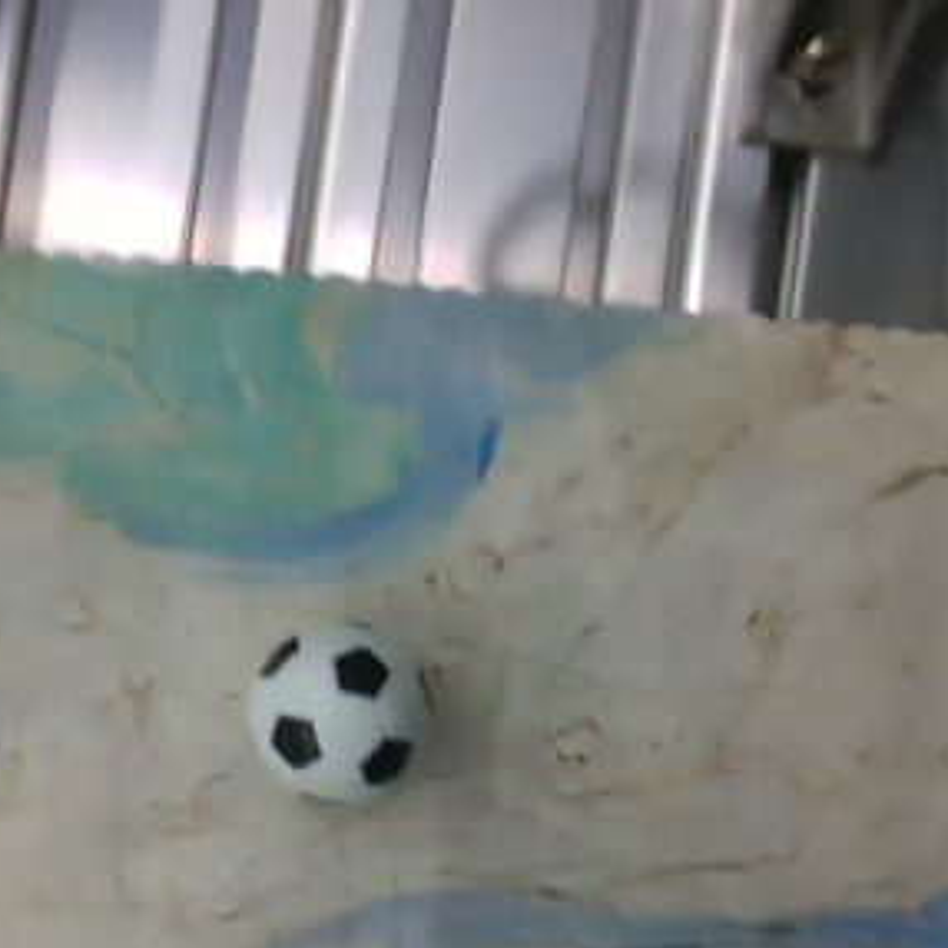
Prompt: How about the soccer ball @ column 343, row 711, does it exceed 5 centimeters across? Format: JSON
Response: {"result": false}

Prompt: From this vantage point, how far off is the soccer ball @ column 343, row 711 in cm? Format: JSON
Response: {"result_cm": 27.0}

